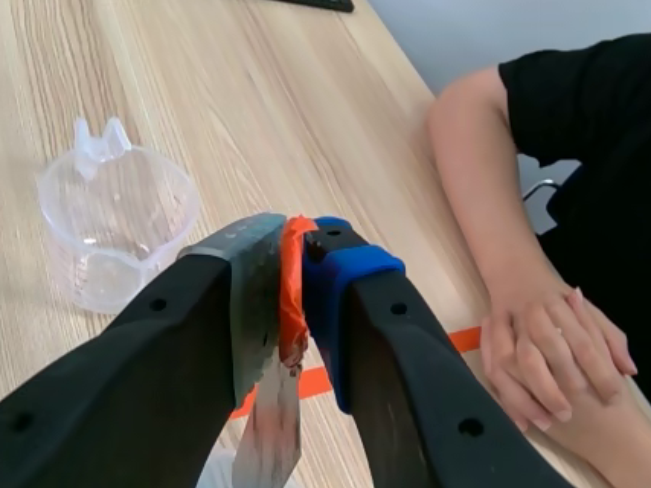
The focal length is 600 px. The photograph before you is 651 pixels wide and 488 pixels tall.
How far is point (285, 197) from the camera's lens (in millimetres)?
551

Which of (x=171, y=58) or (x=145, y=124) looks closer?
(x=145, y=124)

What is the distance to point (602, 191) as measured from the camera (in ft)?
2.030

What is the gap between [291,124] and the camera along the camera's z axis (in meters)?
0.618

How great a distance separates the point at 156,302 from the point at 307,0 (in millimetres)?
760

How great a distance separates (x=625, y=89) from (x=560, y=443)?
1.139ft

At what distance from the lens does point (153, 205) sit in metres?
0.423

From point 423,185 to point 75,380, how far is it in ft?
1.938

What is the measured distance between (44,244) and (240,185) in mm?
171

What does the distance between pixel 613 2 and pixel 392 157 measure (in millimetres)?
412

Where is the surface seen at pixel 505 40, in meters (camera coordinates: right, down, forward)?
(0.269, -0.305, 0.869)

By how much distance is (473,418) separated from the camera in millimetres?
68

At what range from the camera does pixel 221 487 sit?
1.224 feet

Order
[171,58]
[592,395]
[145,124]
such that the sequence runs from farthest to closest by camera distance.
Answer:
[171,58] → [145,124] → [592,395]

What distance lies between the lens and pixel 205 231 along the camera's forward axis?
49.1 cm

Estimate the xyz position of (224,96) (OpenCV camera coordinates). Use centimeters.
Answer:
(-10.2, -14.9, 60.6)

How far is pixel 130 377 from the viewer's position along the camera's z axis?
75mm

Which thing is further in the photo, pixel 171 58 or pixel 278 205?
pixel 171 58

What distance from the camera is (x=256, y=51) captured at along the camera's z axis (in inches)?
26.59

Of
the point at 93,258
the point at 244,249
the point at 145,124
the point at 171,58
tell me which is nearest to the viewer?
the point at 244,249

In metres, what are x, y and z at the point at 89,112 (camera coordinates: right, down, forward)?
(-0.206, -0.115, 0.524)

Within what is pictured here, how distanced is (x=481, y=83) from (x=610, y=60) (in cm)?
13.5
